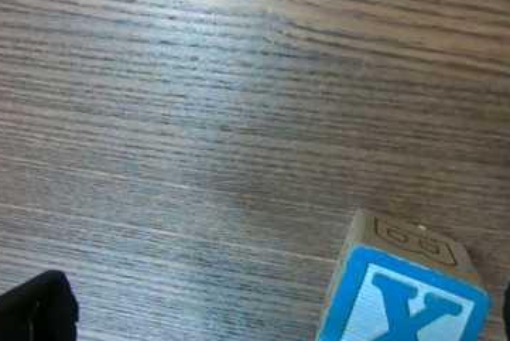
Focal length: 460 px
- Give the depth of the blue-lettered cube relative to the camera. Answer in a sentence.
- From where the picture was taken, the blue-lettered cube is about 9.3 cm away.
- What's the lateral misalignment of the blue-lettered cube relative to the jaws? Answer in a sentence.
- Seen from the wrist camera, the blue-lettered cube is offset from the fingertips by 2.3 cm right.
